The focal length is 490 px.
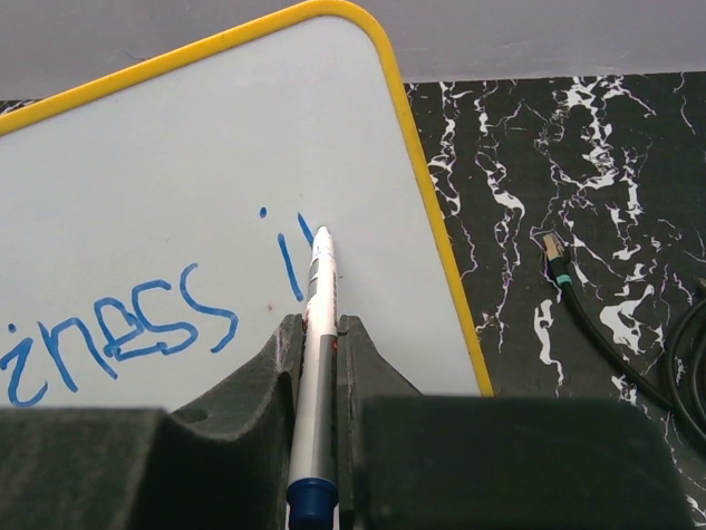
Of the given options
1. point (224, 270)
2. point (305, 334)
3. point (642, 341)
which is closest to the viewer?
point (305, 334)

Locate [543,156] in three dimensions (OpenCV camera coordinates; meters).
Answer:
(0.176, -0.100, 0.447)

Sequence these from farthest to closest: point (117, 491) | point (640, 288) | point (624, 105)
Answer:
1. point (624, 105)
2. point (640, 288)
3. point (117, 491)

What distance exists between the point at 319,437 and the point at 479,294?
0.996 feet

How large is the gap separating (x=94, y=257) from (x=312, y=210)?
8.7 centimetres

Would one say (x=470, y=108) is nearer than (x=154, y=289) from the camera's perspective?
No

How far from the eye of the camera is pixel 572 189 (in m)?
0.420

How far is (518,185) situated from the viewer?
43.3cm

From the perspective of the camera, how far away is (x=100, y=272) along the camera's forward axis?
18.9 centimetres

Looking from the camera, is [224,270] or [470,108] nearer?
[224,270]

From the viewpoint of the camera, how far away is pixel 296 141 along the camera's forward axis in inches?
7.33

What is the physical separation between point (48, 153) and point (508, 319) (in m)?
0.306

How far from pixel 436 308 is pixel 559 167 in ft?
0.931

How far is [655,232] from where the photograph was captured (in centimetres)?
38.1

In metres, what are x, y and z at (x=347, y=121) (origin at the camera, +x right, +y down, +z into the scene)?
(-0.002, -0.055, 0.187)

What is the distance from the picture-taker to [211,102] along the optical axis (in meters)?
0.177

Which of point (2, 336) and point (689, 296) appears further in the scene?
point (689, 296)

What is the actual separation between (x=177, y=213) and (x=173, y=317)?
4.4 centimetres

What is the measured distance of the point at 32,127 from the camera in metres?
0.169

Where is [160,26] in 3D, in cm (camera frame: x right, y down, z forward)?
(-23.5, -29.0, 58.3)

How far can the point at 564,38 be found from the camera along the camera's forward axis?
1.599ft

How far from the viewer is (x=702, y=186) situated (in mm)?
398

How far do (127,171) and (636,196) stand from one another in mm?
391
